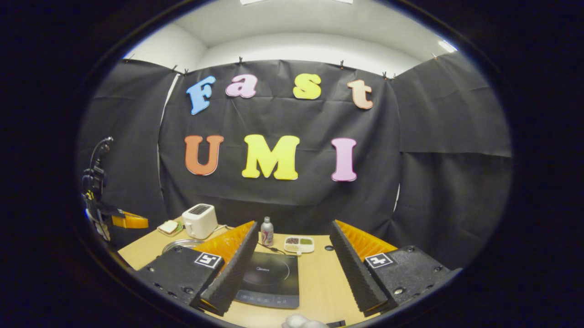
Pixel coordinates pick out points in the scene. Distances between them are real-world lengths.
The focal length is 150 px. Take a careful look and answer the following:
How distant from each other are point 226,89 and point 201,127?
34.4 centimetres

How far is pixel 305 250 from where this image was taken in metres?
0.62

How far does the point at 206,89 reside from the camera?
0.81 metres

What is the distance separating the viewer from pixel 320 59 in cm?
85.5

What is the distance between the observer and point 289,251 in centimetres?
62.1

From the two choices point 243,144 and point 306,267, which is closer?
point 306,267

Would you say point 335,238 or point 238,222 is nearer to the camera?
point 335,238

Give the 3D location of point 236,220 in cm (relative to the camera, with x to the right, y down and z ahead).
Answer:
(-38.2, 40.2, 88.3)

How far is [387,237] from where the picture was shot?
2.683 feet

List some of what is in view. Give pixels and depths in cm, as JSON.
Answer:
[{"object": "cooktop", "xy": [269, 278], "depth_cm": 38.6}]

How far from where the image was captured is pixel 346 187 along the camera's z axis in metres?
0.86

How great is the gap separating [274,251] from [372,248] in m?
0.69

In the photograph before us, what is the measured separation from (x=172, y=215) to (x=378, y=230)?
161.2cm

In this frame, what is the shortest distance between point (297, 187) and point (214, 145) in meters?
0.61

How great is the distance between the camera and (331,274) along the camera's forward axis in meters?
0.44

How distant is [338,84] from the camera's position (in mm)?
828

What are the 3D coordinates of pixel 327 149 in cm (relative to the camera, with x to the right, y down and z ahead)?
(20.7, -12.1, 84.9)

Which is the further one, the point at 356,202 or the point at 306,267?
the point at 356,202
